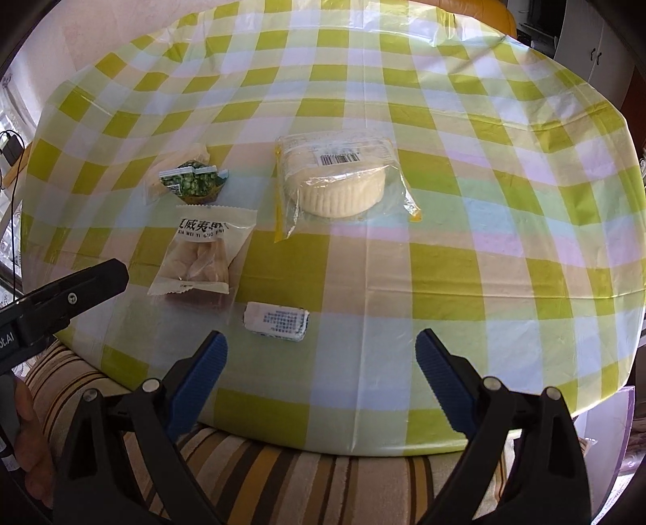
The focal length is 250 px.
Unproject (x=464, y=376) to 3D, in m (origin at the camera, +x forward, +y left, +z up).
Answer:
(0.070, -0.049, -0.038)

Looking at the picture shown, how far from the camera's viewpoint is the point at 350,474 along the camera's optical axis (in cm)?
9.9

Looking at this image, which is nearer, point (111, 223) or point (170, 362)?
point (170, 362)

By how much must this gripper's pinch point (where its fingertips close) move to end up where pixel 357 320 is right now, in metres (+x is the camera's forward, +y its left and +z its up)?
(0.017, -0.020, 0.004)

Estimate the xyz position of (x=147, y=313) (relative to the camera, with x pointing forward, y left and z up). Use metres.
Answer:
(0.150, 0.130, -0.036)

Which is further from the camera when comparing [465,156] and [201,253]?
[465,156]

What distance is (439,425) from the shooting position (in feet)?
0.372

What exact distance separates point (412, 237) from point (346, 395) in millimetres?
116

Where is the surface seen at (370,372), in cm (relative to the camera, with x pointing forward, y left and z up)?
(13.2, -2.7, -6.1)

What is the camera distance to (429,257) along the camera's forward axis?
16.4 cm

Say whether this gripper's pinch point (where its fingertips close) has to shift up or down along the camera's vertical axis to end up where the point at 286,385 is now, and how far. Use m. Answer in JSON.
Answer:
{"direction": "down", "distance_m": 0.032}

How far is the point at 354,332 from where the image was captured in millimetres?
143

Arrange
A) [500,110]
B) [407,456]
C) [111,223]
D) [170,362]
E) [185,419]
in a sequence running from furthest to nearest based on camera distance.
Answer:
[500,110] > [111,223] > [170,362] > [407,456] > [185,419]

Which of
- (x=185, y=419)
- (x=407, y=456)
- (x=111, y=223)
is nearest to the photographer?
(x=185, y=419)

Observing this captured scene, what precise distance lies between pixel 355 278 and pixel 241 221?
82 mm

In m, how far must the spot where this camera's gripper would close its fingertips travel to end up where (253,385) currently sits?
0.053

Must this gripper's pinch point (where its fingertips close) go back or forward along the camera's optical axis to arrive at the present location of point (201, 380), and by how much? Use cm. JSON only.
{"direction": "back", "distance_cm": 5.0}

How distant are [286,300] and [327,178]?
0.079 meters

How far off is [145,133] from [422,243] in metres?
0.407

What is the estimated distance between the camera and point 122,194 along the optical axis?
0.704 feet

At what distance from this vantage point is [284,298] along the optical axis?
0.154 meters

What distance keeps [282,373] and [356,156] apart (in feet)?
0.462

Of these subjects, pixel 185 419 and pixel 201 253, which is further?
pixel 201 253

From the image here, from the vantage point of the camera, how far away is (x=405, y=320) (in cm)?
14.5

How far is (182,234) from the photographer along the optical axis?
14.2 cm

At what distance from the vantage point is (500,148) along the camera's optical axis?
22.4 centimetres

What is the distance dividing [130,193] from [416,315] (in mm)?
308
